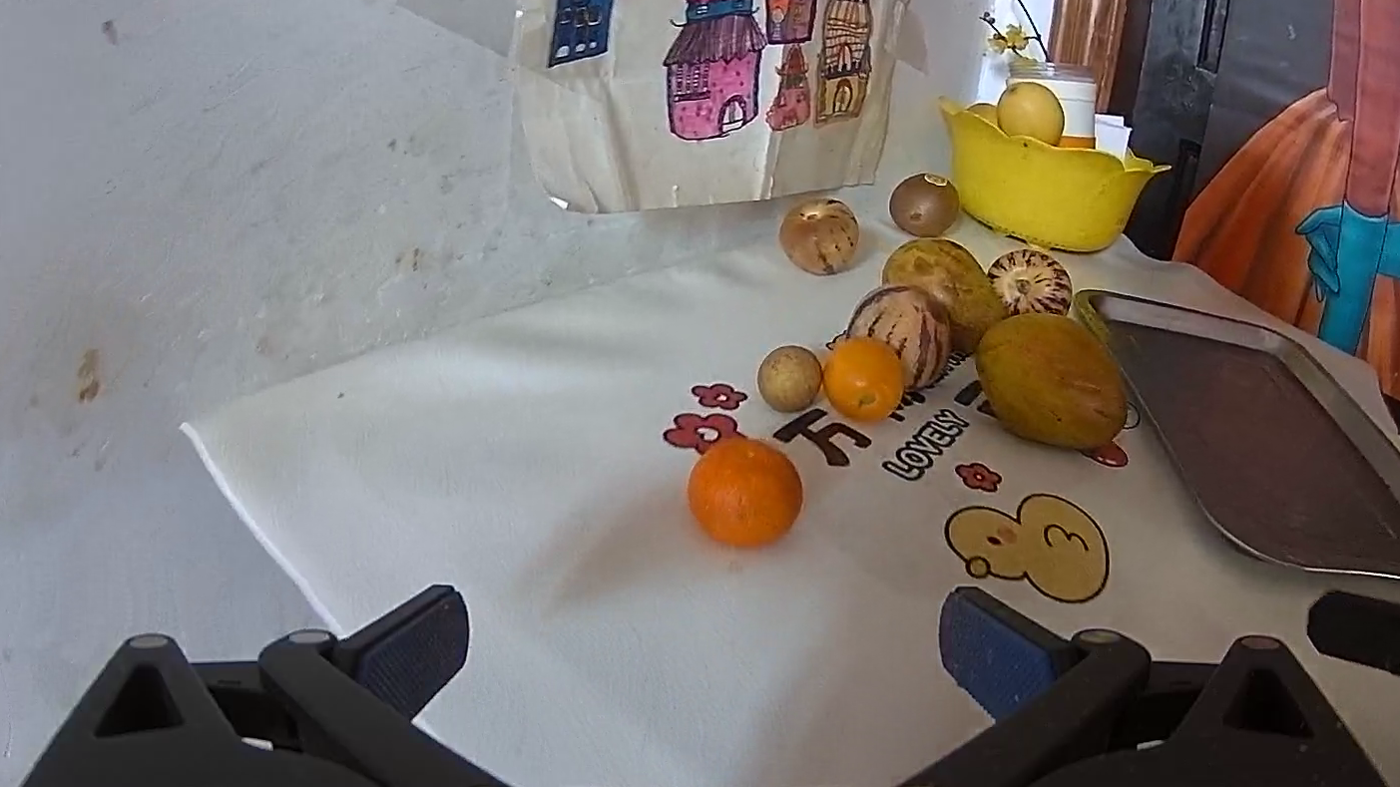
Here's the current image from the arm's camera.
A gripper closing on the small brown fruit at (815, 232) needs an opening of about 5 cm.
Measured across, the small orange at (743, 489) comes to 3 cm.
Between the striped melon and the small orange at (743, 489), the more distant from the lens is the striped melon.
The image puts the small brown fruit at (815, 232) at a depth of 43 cm.
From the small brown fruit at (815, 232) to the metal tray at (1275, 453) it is 30 cm.
